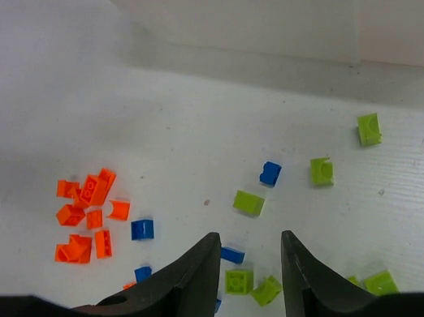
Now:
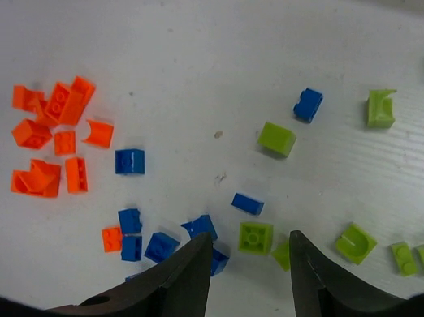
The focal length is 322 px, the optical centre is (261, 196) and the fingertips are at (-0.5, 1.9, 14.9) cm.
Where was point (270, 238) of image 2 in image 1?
[251, 281]
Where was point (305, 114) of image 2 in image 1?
[268, 181]
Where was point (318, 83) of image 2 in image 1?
[276, 156]
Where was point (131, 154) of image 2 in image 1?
[143, 224]
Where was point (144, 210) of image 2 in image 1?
[155, 267]
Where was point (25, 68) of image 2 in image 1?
[66, 166]
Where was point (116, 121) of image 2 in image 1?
[131, 199]
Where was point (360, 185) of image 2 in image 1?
[316, 232]
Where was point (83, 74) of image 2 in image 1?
[107, 166]
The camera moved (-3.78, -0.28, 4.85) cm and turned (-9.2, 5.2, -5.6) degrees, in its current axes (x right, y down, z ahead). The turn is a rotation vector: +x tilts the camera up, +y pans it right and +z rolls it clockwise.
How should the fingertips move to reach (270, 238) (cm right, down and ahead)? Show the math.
Match in image 1: (251, 281)
Lens distortion: small
Corrected for the turn = (251, 281) rotated by (9.2, -5.2, 5.6) degrees = (217, 225)
Disparity in x = 217 - 270 = -53 px
Pixels from centre = 217 - 261 = -44 px
Depth = (focal length × move right - pixels from centre × move ahead) / disparity = (322 × (-3.78) - (-44) × 4.85) / (-53) = (-1217.16 - (-213.4)) / (-53) = -1003.76 / (-53) = 18.9 cm
Right of the camera = (x - centre x) × depth / focal length = (270 - 261) × 18.9 / 322 = 0.5 cm
Down from the camera = (y - centre y) × depth / focal length = (238 - 196) × 18.9 / 322 = 2.5 cm
From the fingertips = (right, down, depth) - fingertips = (0.5, 2.5, 18.9) - (-0.5, 1.9, 14.9) = (1.0, 0.6, 4.0) cm
Is that point where the fingertips would close? no
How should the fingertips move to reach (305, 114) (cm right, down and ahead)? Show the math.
Match in image 1: (268, 181)
Lens distortion: small
Corrected for the turn = (268, 181) rotated by (9.2, -5.2, 5.6) degrees = (243, 128)
Disparity in x = 243 - 305 = -62 px
Pixels from centre = 243 - 261 = -18 px
Depth = (focal length × move right - pixels from centre × move ahead) / disparity = (322 × (-3.78) - (-18) × 4.85) / (-62) = (-1217.16 - (-87.3)) / (-62) = -1129.86 / (-62) = 18.2 cm
Right of the camera = (x - centre x) × depth / focal length = (305 - 261) × 18.2 / 322 = 2.5 cm
Down from the camera = (y - centre y) × depth / focal length = (114 - 196) × 18.2 / 322 = -4.6 cm
From the fingertips = (right, down, depth) - fingertips = (2.5, -4.6, 18.2) - (-0.5, 1.9, 14.9) = (3.0, -6.5, 3.3) cm
Is that point where the fingertips would close? no
